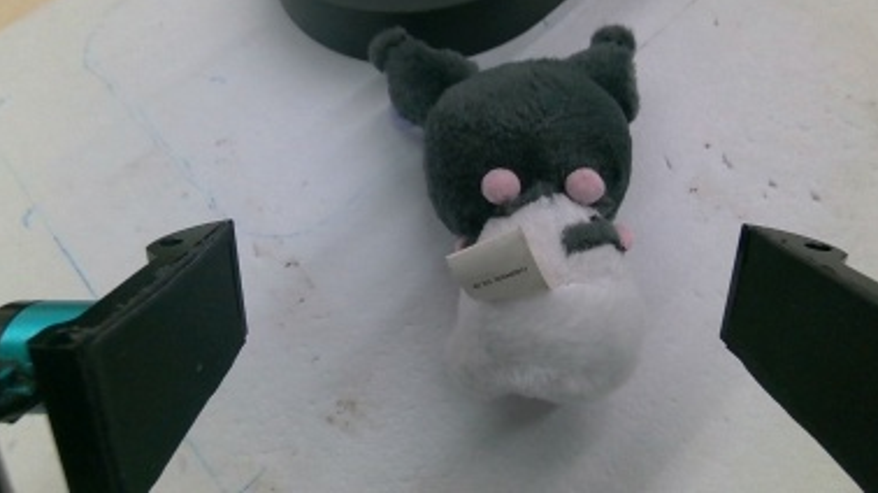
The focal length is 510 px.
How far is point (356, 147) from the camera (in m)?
0.203
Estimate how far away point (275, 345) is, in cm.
17.2
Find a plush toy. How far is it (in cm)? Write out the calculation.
Position in the image: (523, 122)
Edges: (503, 66), (510, 394)
Size in the image = sqrt((510 - 503)^2 + (394 - 66)^2) = 328 px
Actual size ≈ 9.3 cm
Distance from the camera = focal length * actual size / size in the image = 510 * 9.3 / 328 = 14.5 cm
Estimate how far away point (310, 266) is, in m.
0.183
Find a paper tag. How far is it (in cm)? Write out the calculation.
Position in the image: (495, 268)
Edges: (464, 285), (533, 258)
Size in the image = sqrt((533 - 464)^2 + (285 - 258)^2) = 74 px
Actual size ≈ 1.7 cm
Distance from the camera = focal length * actual size / size in the image = 510 * 1.7 / 74 = 11.7 cm
